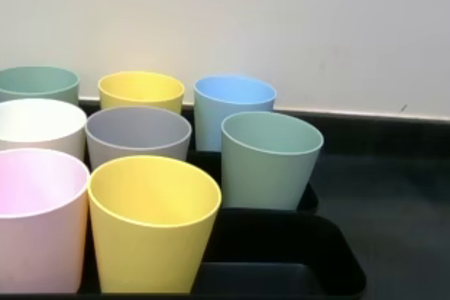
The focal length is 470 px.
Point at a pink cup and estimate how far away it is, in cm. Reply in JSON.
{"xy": [15, 190], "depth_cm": 29.1}
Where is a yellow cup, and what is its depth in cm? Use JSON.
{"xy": [152, 193], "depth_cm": 31.2}
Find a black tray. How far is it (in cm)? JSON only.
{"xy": [281, 280], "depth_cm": 35.1}
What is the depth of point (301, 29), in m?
0.478
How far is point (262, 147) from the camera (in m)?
0.403
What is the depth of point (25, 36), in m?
0.471
